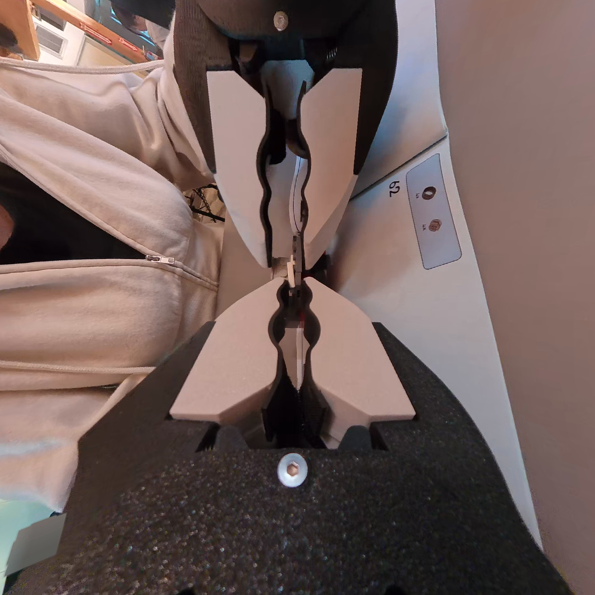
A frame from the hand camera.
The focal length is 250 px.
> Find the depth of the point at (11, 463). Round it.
roughly 0.21 metres
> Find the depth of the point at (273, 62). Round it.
roughly 0.13 metres
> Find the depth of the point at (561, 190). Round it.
roughly 0.09 metres
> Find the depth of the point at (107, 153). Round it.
roughly 0.29 metres
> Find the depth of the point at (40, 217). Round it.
roughly 0.25 metres
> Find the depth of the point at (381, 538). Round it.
roughly 0.04 metres
